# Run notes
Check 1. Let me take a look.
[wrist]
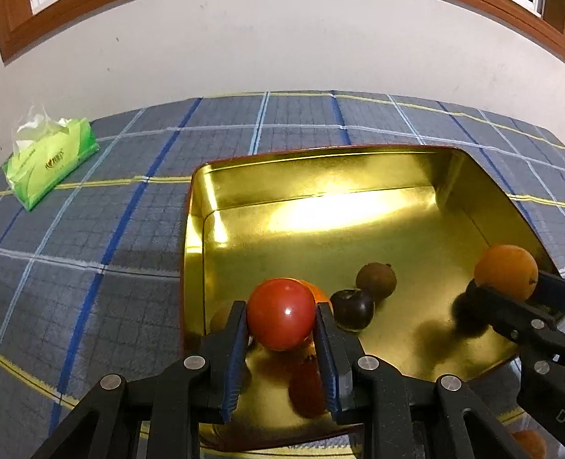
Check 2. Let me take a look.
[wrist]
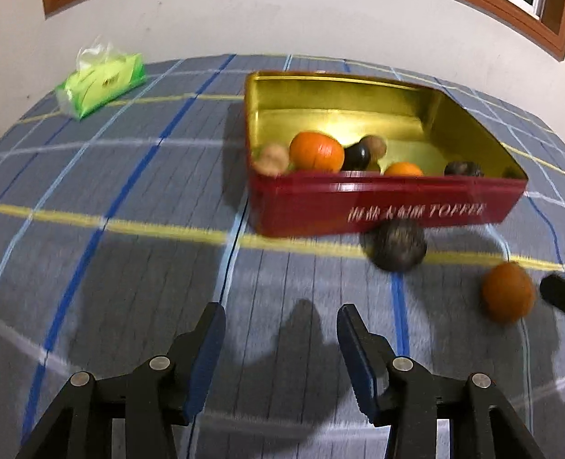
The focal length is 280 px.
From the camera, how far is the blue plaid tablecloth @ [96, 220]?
185 millimeters

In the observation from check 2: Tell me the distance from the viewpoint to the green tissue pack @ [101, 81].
299 millimeters

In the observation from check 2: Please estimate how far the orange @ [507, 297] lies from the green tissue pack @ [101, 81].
506 millimeters

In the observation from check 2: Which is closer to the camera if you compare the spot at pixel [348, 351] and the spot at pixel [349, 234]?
The spot at pixel [348, 351]

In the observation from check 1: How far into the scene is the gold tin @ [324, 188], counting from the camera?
231 millimeters

